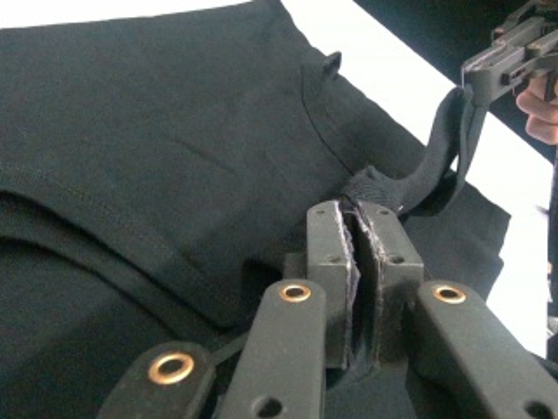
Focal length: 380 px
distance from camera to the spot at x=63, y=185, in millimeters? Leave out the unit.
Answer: 180
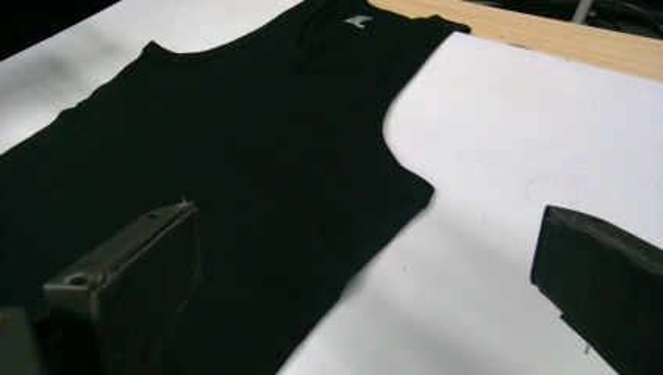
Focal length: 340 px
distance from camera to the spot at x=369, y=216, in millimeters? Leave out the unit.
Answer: 228
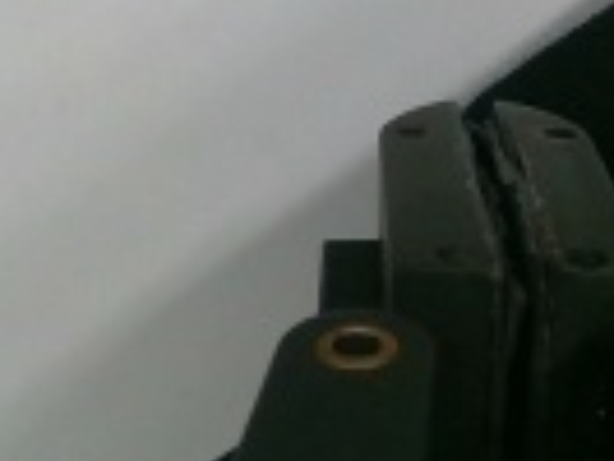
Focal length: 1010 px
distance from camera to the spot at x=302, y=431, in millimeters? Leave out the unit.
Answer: 67
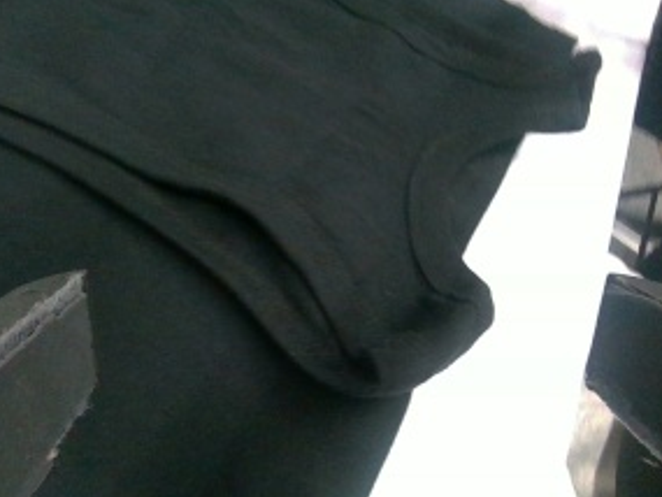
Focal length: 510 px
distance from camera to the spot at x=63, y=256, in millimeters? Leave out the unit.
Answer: 149
